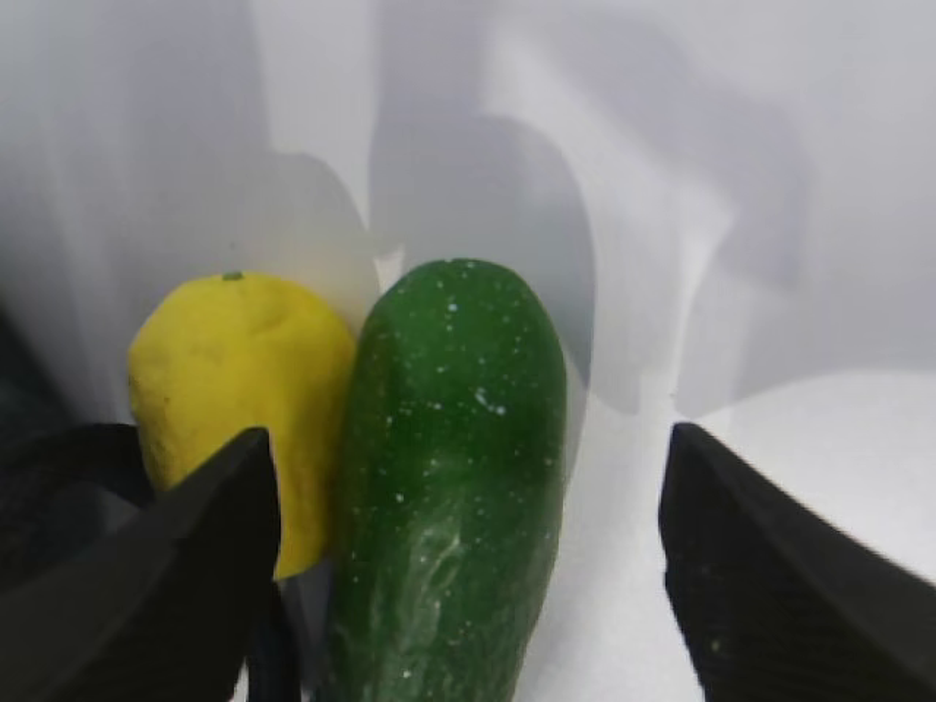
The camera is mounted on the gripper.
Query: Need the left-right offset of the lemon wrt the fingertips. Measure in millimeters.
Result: 43 mm left
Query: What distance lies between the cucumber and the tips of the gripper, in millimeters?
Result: approx. 3 mm
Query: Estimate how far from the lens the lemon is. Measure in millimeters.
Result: approx. 138 mm
